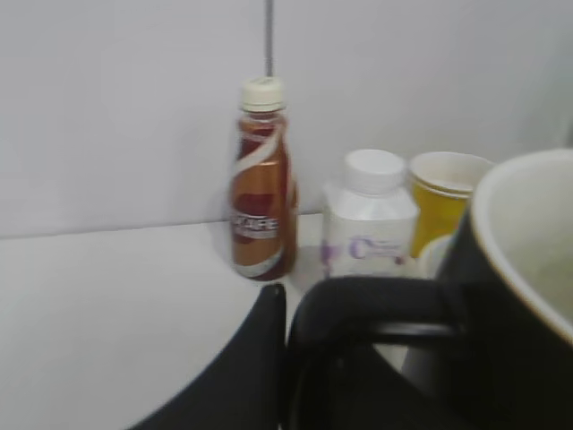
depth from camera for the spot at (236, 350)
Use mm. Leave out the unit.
84
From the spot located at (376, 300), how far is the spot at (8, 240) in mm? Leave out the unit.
432
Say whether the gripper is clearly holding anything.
Unclear; the dark foreground is hard to make out
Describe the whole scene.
A brown bottle, a white bottle and a yellow container with a pale lid stand on a white surface in front of a pale wall. Blurry dark shapes fill the bottom of the foreground, and a large white curved edge is at the right.
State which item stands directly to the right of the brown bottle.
A white bottle with a white cap stands directly to the right of the brown bottle.
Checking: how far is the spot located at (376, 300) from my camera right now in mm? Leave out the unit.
82
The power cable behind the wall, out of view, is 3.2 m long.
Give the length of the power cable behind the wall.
3.2 m
